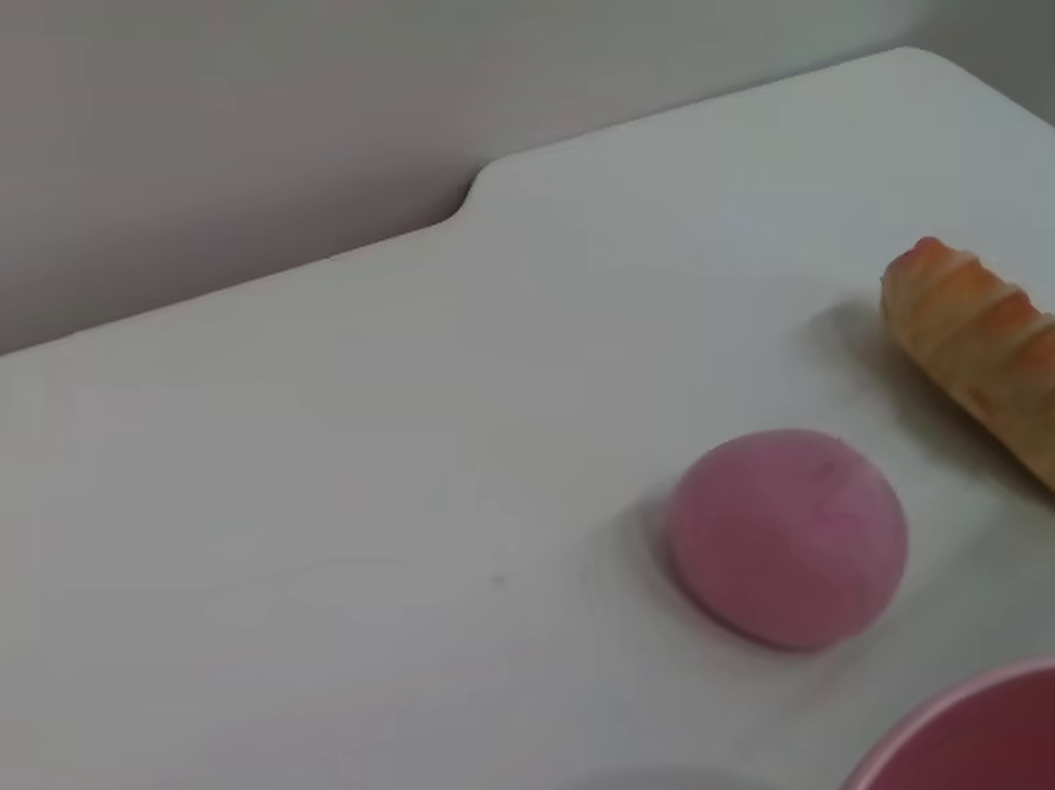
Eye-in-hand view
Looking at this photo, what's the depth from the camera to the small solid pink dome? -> roughly 12.8 inches
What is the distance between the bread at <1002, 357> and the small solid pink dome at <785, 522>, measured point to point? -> roughly 5.3 inches
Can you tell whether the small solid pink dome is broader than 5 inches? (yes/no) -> no
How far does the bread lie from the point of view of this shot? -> roughly 16.1 inches
